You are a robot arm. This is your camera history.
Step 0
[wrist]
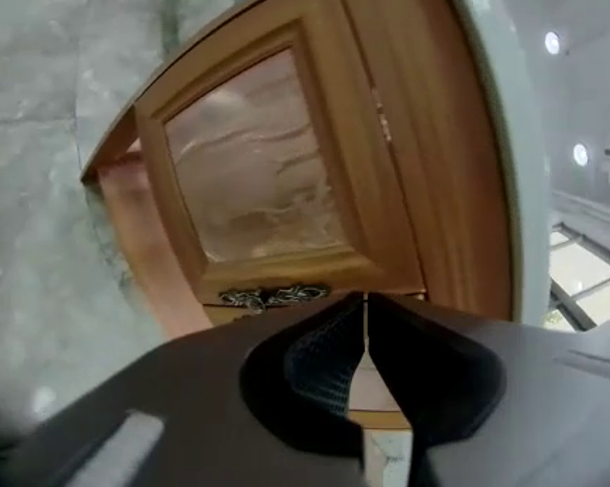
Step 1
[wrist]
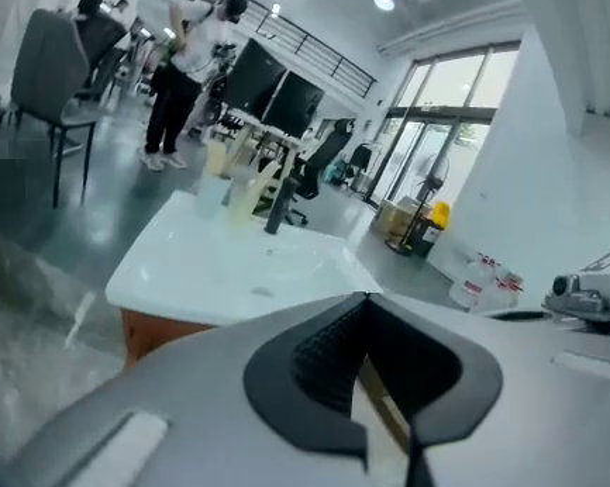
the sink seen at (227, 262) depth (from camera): 47.6cm
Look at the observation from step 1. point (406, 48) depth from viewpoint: 369.7cm
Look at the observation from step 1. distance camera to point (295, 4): 359.4cm
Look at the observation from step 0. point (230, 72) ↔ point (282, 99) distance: 6.0cm
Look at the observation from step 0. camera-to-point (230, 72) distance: 14.7cm
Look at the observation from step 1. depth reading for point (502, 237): 188.4cm
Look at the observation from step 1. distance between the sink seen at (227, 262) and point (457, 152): 387.3cm
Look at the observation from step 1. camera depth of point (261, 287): 45.4cm
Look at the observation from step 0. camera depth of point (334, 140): 14.2cm
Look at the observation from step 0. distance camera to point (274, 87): 14.0cm
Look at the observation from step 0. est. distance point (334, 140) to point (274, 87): 6.4cm
